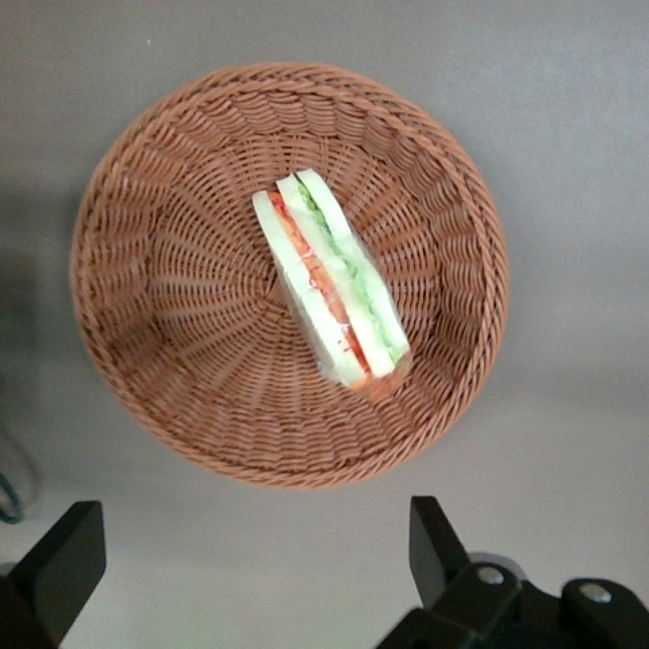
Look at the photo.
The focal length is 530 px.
- Give a pixel on a sandwich, and its distance along the optical axis in metres.
- <331, 277>, 0.304 metres
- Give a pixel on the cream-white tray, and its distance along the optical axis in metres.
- I can't spot any cream-white tray.
- Teleop here, how wide is the basket at <162, 340> so I can set the jaws? Tell me briefly.
- 0.289 metres
